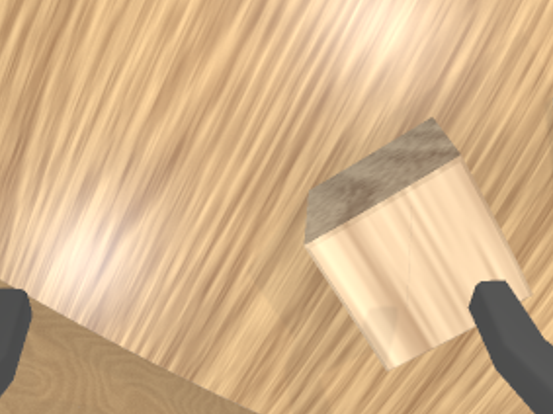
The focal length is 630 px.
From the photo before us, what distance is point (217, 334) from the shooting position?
0.267 metres

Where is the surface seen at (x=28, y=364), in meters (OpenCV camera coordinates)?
(-0.286, 0.189, 0.679)

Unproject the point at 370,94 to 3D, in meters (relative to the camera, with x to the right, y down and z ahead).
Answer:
(0.035, -0.041, 0.226)

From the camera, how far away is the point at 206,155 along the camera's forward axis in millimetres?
239

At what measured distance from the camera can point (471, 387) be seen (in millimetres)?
267

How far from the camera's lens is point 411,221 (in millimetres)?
184

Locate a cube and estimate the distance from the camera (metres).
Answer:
[409,243], 0.187 metres

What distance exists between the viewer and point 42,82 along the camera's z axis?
9.20 inches

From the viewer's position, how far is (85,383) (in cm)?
70.3

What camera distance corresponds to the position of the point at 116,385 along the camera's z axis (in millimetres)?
728

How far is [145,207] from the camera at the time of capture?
9.80 inches
